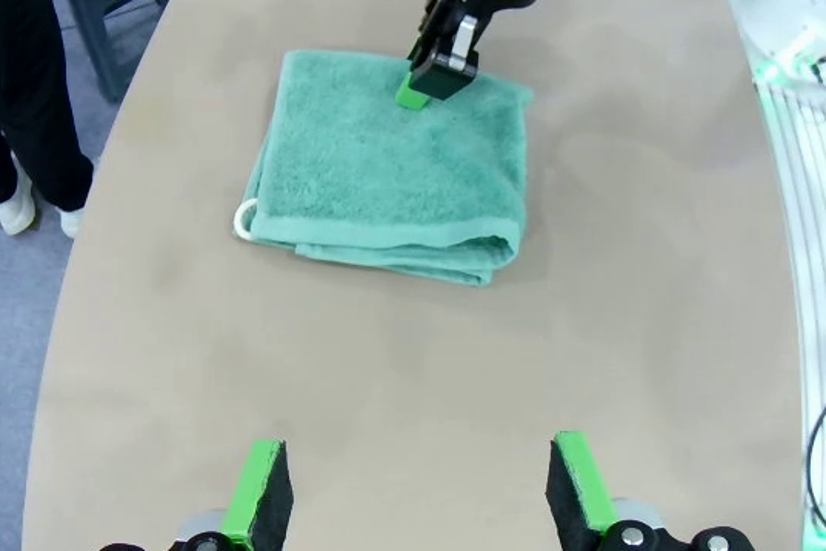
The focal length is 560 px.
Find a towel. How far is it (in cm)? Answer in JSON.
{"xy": [376, 180], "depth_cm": 39.1}
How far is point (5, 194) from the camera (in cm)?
111.4
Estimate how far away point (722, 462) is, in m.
0.370
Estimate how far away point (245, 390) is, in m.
0.354
